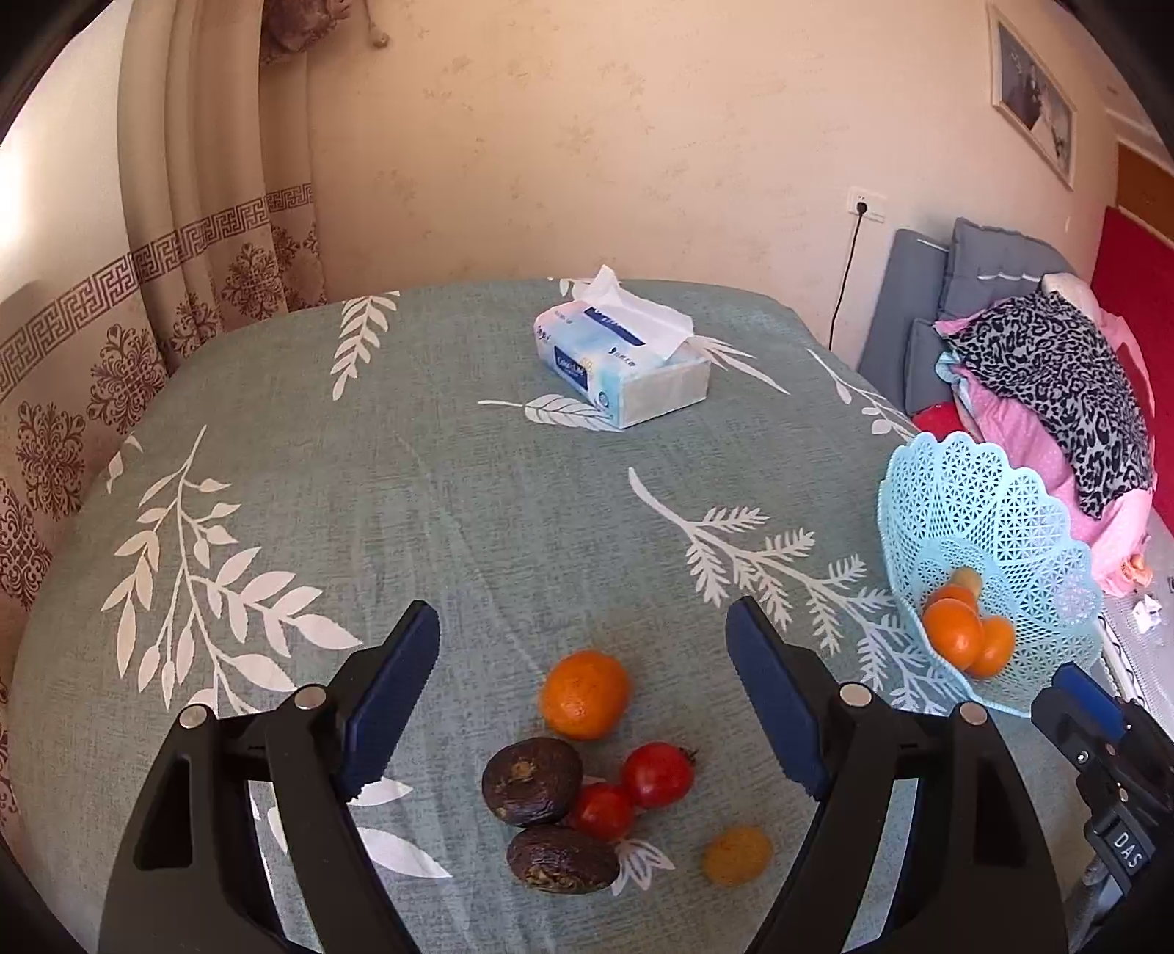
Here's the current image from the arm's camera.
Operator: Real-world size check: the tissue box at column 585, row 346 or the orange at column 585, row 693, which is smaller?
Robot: The orange.
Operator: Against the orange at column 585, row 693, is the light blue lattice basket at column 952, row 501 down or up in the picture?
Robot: Up.
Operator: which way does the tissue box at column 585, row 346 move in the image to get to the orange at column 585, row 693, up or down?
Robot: Down.
